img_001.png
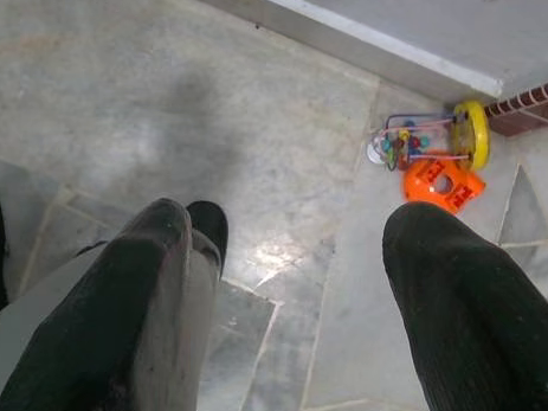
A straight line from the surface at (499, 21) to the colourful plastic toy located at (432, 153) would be 20.2 cm long.
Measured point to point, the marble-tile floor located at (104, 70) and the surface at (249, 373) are 44.0 cm apart.
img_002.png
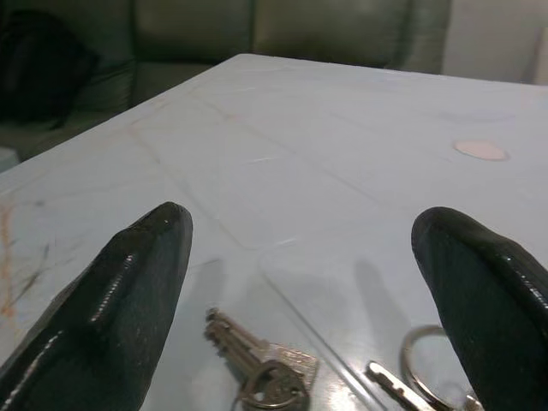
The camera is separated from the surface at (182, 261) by 9.5 cm.
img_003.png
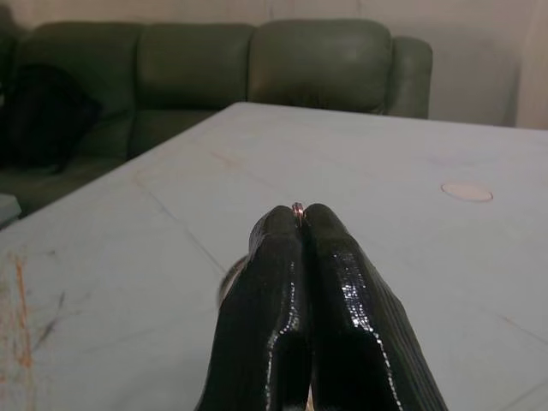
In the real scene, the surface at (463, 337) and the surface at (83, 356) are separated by 19.1 cm, point to point.
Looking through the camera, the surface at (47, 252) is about 24.2 cm away.
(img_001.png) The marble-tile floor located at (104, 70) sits 61.6 cm from the camera.
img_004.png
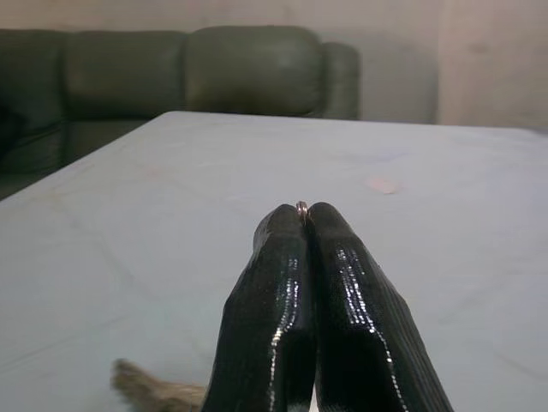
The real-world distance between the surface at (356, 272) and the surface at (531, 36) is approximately 121.3 cm.
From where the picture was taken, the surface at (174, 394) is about 14.3 cm away.
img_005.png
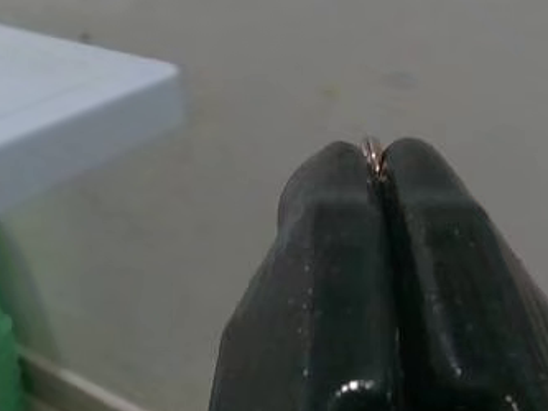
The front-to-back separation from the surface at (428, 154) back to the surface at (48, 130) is 30.0 cm.
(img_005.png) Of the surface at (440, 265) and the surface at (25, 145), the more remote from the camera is the surface at (25, 145).
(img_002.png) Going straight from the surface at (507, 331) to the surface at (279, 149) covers 27.5 cm.
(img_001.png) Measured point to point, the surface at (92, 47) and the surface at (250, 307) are 39.9 cm apart.
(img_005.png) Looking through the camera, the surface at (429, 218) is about 7.3 cm away.
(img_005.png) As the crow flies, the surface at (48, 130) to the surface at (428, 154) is 33.8 cm.
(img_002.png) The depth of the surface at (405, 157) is 32.3 cm.
